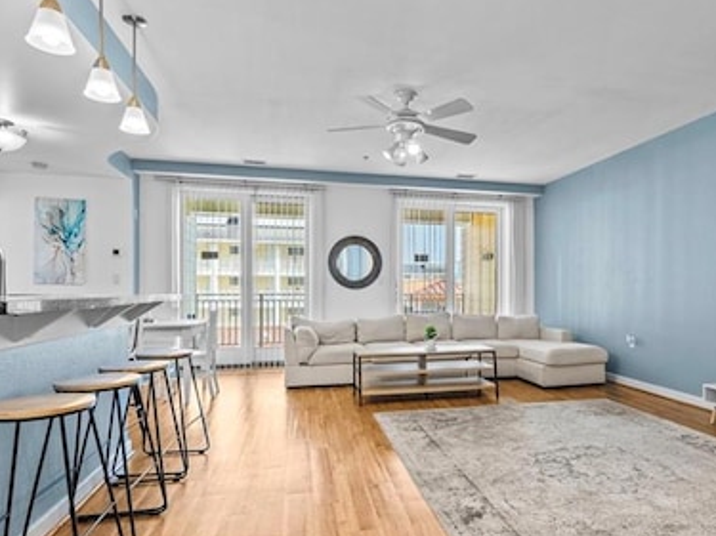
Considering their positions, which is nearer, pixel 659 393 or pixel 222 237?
pixel 659 393

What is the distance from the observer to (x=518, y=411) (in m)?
4.40

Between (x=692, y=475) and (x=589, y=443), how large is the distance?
0.75 m

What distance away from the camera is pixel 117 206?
6.38m

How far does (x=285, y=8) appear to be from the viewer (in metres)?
3.08

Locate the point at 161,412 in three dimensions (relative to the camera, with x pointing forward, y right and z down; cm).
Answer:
(484, -173, 132)

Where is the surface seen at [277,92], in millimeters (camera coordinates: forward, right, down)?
(4385, -614, -1411)

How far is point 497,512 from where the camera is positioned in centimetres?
242

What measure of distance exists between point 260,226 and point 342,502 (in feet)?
17.0

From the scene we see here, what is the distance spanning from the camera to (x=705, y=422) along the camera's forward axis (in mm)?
3846

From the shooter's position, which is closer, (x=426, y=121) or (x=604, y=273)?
(x=426, y=121)

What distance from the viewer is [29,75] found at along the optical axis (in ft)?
9.42

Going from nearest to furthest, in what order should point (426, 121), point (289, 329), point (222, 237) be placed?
point (426, 121) → point (289, 329) → point (222, 237)

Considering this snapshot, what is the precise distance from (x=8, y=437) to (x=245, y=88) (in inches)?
119

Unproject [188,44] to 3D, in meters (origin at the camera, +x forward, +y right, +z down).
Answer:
(3.60, -1.07, -1.43)

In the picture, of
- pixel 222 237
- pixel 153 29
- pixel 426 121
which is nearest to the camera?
pixel 153 29

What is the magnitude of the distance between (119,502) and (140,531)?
42 cm

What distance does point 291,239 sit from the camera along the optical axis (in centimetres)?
745

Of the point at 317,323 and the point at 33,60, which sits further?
the point at 317,323

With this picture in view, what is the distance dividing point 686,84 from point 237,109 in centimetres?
376

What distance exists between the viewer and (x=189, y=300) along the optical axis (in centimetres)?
718

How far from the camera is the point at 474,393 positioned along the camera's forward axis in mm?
5207

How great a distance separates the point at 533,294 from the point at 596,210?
1.93 metres
